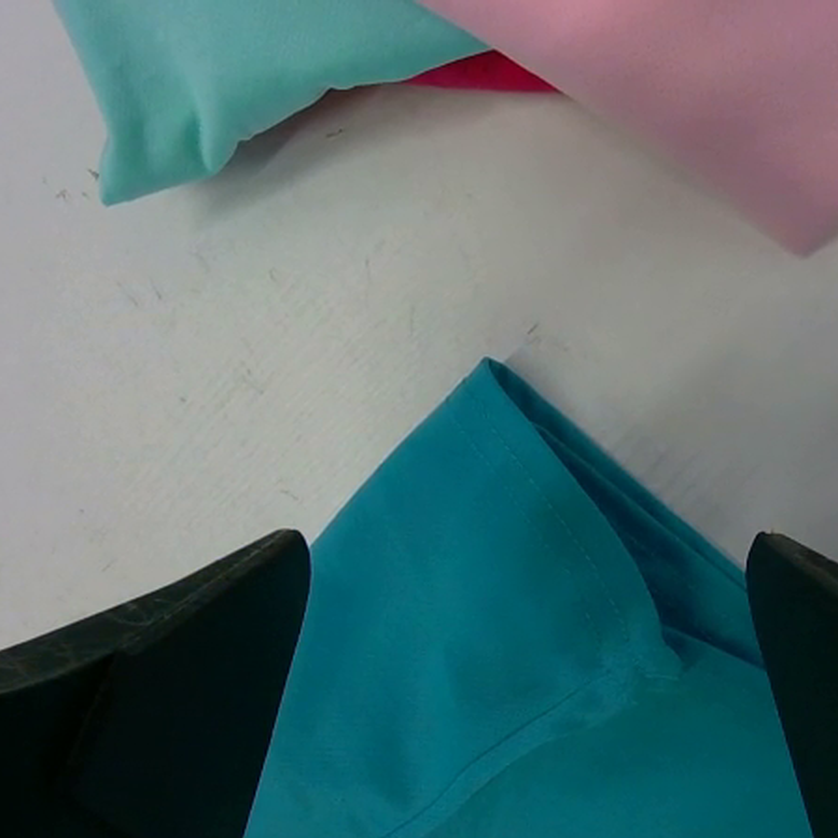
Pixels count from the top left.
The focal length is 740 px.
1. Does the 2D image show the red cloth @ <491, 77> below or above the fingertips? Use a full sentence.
The red cloth @ <491, 77> appears above the fingertips in the 2D image.
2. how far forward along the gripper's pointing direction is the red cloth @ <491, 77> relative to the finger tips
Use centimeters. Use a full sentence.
Measured along the approach axis, the fingertips are short of the red cloth @ <491, 77> by 14.6 centimeters.
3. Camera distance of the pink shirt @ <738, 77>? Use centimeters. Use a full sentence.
The distance from the camera to the pink shirt @ <738, 77> comes out to 17.3 centimeters.
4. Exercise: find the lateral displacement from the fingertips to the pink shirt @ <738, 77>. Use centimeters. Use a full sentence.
Centering the tool tip on the pink shirt @ <738, 77> calls for a sideways translation of 5.3 centimeters right.
